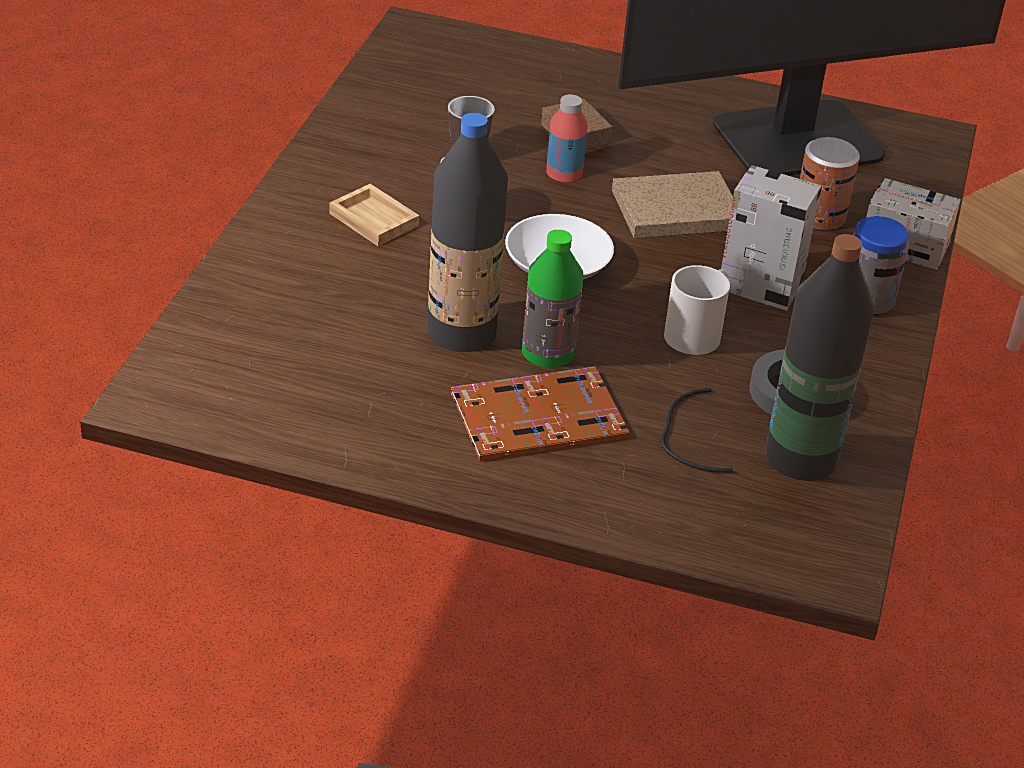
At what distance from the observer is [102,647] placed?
303.4 cm

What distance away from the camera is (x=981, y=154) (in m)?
4.387

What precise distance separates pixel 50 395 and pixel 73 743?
33.26 inches

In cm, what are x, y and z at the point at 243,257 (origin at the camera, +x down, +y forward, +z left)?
(-16.7, 245.6, 35.3)

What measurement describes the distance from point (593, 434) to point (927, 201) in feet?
2.111

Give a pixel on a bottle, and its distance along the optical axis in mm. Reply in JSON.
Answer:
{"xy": [567, 141], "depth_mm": 2602}

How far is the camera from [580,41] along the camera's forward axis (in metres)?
4.679

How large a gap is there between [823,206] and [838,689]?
2.974 feet

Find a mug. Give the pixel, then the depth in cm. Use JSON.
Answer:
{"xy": [696, 309], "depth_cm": 231.3}

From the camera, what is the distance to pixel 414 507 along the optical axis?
2.115 m

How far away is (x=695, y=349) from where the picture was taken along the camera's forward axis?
2.353 meters

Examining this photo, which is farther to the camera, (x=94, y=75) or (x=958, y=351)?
(x=94, y=75)

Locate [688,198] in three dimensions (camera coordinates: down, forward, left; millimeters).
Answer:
(-258, 2594, -245)

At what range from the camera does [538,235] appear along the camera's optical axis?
8.255ft

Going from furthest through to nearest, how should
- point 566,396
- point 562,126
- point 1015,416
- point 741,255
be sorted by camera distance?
point 1015,416, point 562,126, point 741,255, point 566,396

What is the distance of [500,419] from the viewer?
222.2 cm

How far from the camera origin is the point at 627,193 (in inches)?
102.10

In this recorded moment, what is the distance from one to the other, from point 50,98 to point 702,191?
2.198m

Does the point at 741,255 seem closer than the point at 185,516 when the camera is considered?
Yes
